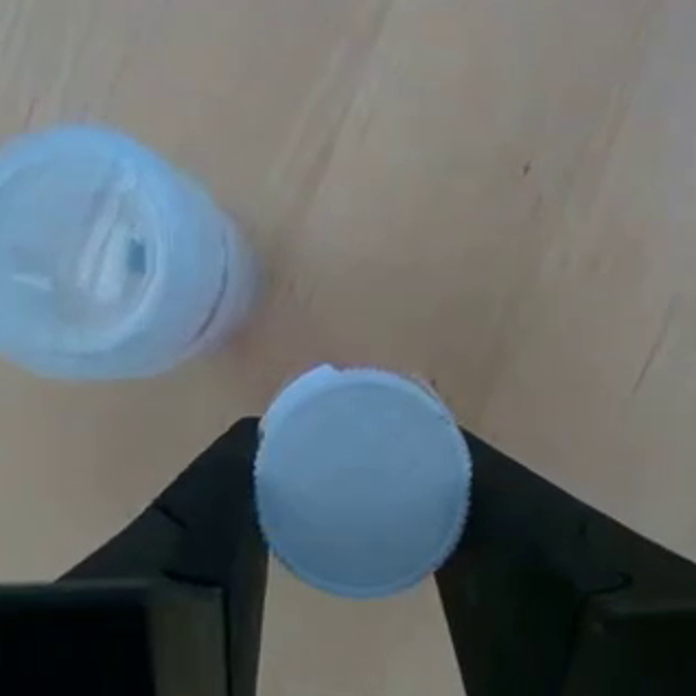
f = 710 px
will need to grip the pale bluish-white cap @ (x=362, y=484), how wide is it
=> Around 26 millimetres
